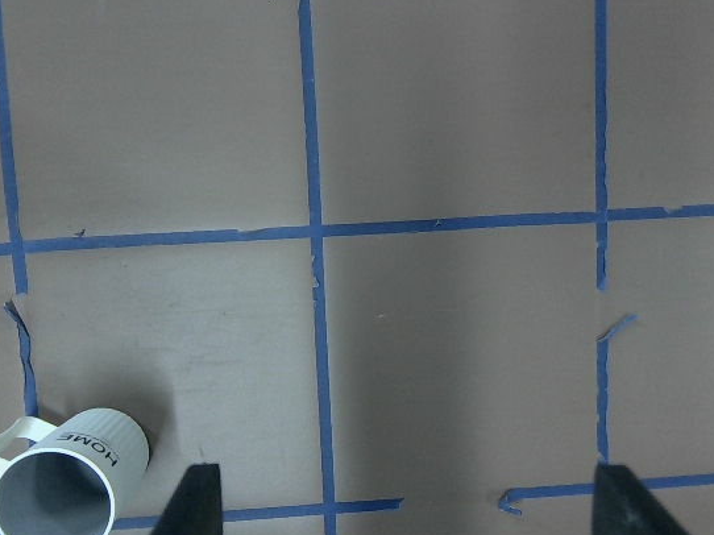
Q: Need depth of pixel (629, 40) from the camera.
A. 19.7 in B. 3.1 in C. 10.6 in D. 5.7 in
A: A
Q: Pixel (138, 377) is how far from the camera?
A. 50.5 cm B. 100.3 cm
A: A
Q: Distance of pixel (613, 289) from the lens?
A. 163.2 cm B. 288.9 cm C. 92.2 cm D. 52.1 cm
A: D
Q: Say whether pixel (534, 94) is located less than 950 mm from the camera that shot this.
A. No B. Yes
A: B
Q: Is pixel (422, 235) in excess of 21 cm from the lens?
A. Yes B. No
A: A
